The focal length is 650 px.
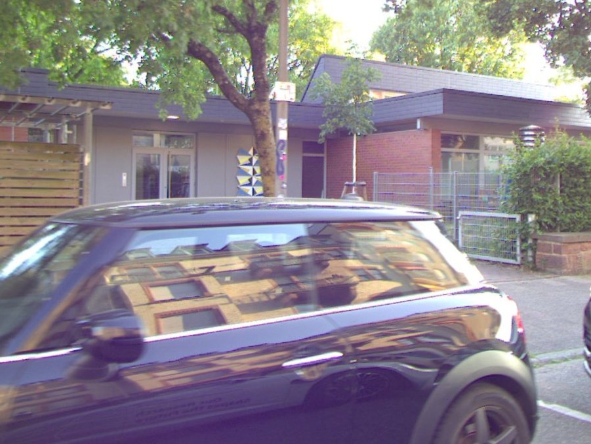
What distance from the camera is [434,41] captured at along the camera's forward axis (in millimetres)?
61509

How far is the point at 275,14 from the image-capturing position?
279 inches

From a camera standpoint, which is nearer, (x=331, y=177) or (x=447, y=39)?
(x=331, y=177)

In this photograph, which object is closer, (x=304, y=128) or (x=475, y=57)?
(x=304, y=128)

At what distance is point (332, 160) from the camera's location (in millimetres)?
23014

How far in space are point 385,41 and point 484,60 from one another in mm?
9966

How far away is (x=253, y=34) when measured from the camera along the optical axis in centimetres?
894

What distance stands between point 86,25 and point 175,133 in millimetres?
17315

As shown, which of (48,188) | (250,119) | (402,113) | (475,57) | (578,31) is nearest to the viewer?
(48,188)

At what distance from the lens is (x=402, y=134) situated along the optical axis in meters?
19.5

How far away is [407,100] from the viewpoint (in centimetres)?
1881

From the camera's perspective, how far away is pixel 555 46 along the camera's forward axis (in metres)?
15.6

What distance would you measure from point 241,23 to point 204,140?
483 inches

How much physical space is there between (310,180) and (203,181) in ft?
15.6

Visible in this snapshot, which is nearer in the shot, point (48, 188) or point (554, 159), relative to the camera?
point (48, 188)

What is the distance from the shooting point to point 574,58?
1492 cm

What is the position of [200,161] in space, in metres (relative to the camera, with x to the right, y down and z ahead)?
(-3.08, -1.91, 20.90)

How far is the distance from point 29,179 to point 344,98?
10218mm

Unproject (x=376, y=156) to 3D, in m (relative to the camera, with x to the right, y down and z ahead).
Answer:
(2.61, -2.03, 20.72)

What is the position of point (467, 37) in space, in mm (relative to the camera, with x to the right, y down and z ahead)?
(17148, -17728, 63119)

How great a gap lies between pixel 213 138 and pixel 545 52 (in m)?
10.5

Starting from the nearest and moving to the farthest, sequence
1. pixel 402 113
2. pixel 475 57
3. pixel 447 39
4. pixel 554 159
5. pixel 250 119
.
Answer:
pixel 250 119, pixel 554 159, pixel 402 113, pixel 447 39, pixel 475 57

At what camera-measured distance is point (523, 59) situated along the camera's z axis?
219 feet
